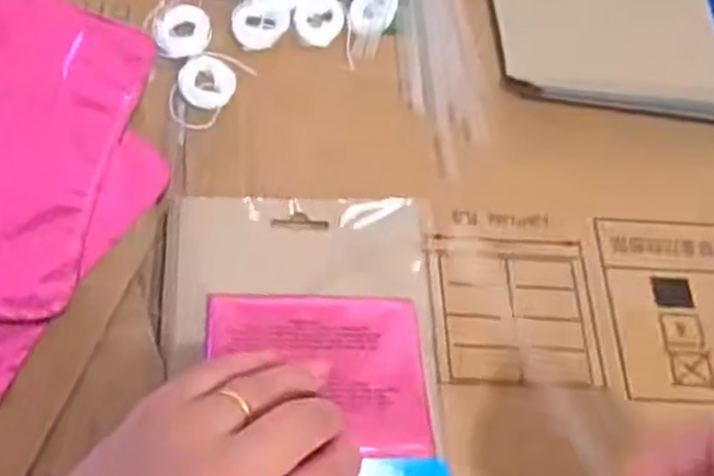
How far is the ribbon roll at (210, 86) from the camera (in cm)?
39.8
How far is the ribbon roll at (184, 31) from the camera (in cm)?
41.2
